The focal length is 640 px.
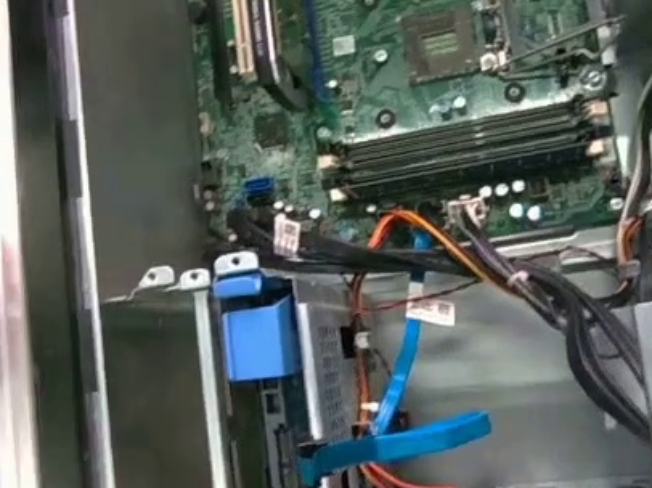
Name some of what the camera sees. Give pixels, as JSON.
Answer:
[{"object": "disk", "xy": [310, 437]}]

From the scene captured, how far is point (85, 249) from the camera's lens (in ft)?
0.830

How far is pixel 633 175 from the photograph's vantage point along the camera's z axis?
33.3cm

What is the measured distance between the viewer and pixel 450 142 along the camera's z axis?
1.191ft

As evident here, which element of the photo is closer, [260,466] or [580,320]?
[260,466]

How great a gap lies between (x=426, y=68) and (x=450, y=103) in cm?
2.7

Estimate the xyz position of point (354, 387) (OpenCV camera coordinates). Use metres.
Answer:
(0.014, 0.070, 0.305)

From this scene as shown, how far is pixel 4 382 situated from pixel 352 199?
0.288 m

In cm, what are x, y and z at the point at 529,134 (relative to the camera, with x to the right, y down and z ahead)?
(11.2, -6.1, 35.1)

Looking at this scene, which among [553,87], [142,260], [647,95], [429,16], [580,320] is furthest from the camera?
[429,16]

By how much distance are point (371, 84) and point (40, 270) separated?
22.3 centimetres

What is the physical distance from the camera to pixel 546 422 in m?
0.353

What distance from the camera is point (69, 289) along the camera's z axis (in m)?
0.248

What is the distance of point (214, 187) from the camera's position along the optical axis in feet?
1.326

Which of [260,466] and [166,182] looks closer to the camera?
[260,466]

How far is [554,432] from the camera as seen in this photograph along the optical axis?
1.151 ft

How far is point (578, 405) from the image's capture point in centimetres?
34.9

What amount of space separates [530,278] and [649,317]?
10.1 cm
